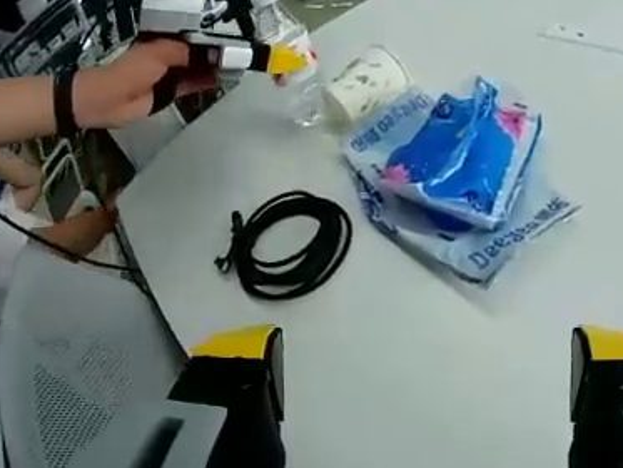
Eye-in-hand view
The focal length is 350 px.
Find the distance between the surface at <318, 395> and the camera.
22.3 cm
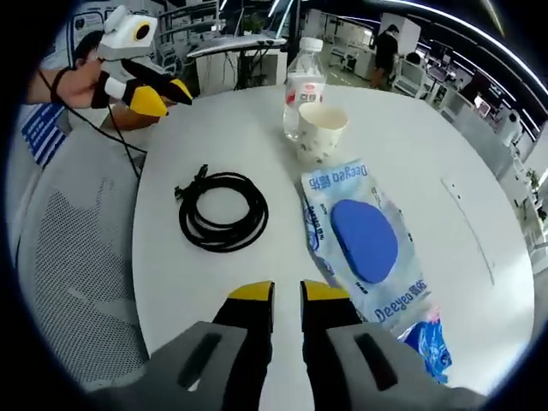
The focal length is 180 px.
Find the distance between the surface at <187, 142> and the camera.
28.8 cm
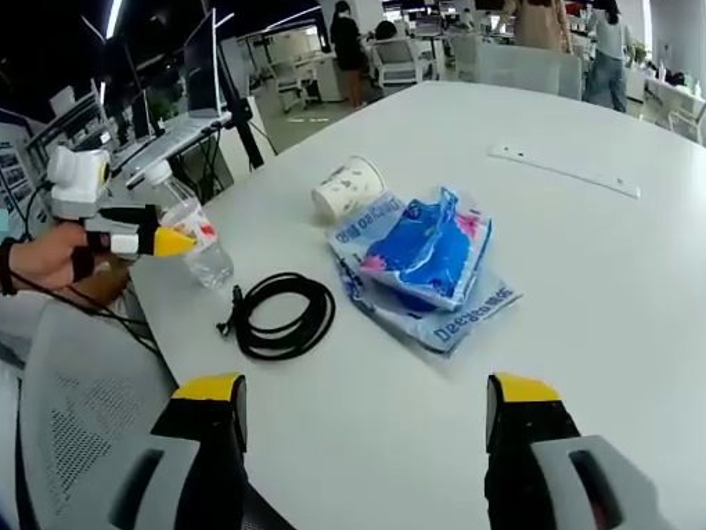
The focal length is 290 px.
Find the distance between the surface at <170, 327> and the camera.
31.8 cm
